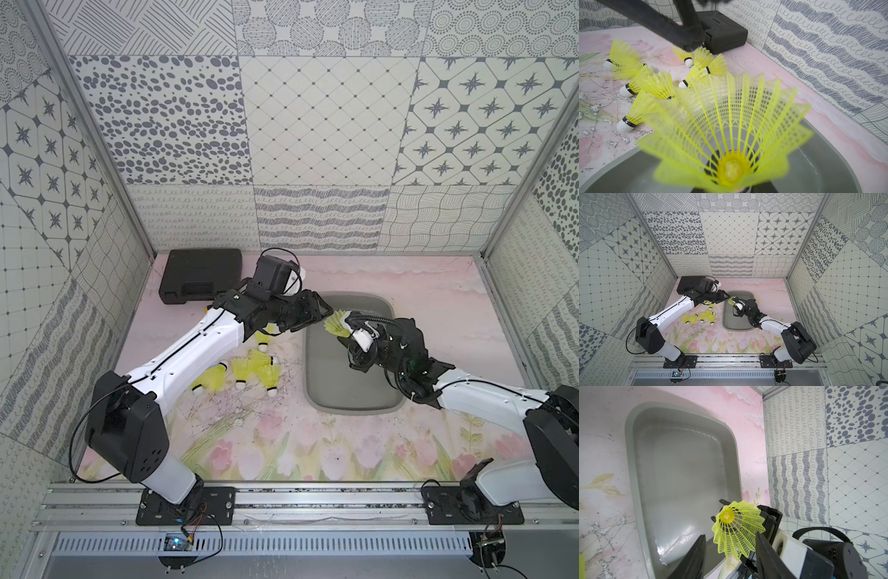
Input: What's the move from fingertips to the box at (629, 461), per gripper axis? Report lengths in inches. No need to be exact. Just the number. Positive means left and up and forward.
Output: (6, 2, 4)
